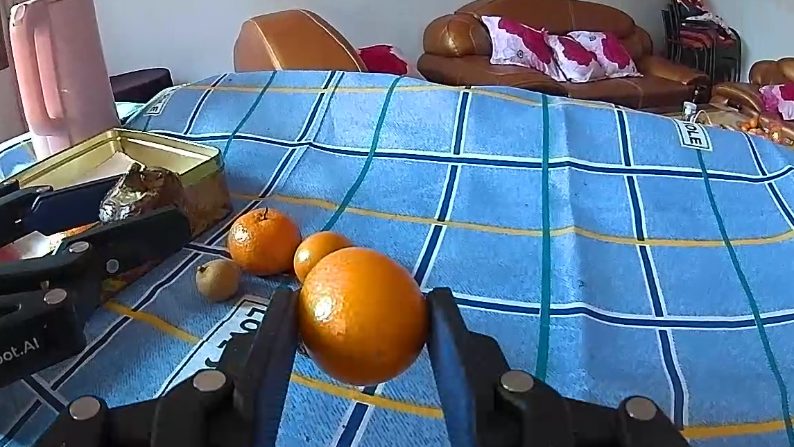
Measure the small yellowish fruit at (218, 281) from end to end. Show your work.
Real size ≈ 2.5 cm
Edges: (218, 259), (218, 302)
Size in the image = 302 - 259 = 43 px
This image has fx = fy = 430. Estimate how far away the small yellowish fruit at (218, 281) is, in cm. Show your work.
Depth = focal length × real size / size in the image = 430 × 2.5 / 43 = 25.0 cm
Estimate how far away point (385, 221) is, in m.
0.315
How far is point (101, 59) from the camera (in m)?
0.474
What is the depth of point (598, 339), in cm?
19.0
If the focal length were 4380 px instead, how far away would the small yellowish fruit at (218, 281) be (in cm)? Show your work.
Depth = focal length × real size / size in the image = 4380 × 2.5 / 43 = 254.7 cm
